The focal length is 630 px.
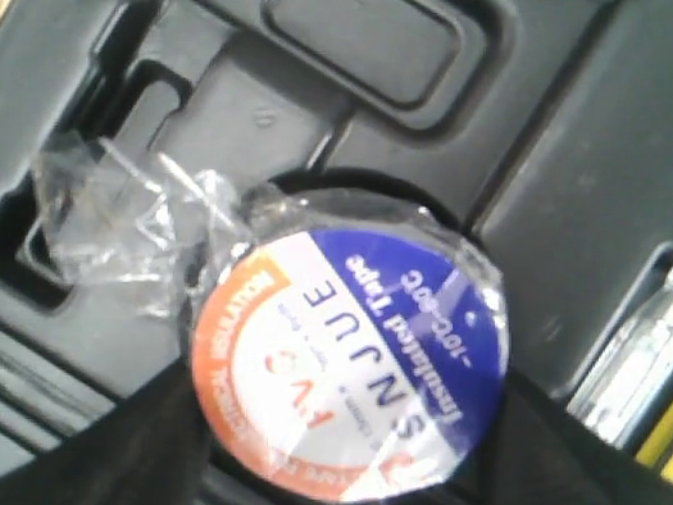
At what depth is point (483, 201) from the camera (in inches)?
5.17

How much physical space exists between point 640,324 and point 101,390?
110mm

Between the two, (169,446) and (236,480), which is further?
(236,480)

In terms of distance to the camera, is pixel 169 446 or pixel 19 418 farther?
pixel 19 418

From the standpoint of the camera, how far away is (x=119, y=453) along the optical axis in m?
0.080

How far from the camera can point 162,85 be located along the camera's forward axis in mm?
133

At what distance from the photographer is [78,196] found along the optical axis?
12.4 centimetres

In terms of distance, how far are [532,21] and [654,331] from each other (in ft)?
0.222

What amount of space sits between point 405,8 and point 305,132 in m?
0.035

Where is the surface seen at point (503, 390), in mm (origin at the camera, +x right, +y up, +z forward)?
(28, -23, 107)

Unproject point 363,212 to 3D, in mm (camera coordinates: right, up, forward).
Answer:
(5, 7, 107)

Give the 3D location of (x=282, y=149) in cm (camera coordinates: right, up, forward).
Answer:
(-1.1, 2.1, 12.7)

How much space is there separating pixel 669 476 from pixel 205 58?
0.125 metres

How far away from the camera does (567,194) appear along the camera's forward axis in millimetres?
129

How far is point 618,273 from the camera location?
5.07 inches

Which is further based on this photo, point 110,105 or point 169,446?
point 110,105

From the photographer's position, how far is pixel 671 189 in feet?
0.421

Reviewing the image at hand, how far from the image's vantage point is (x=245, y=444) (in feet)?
0.346

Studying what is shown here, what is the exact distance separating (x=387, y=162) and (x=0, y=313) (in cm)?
8.5

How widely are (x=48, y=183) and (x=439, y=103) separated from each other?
0.081 meters

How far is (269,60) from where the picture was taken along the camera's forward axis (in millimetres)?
128
